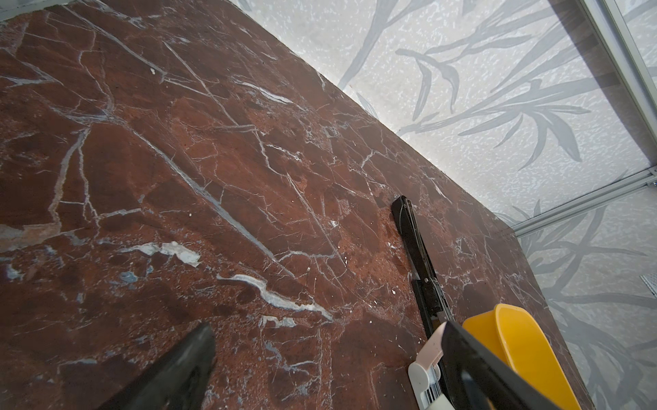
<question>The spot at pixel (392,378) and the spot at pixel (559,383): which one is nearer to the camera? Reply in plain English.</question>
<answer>The spot at pixel (392,378) and the spot at pixel (559,383) differ in depth, and the closer of them is the spot at pixel (392,378).</answer>
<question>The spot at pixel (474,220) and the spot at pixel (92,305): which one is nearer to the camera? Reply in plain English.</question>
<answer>The spot at pixel (474,220) and the spot at pixel (92,305) differ in depth, and the closer of them is the spot at pixel (92,305).</answer>
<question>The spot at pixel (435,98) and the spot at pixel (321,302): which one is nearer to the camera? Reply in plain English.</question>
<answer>The spot at pixel (435,98) and the spot at pixel (321,302) differ in depth, and the closer of them is the spot at pixel (321,302).</answer>
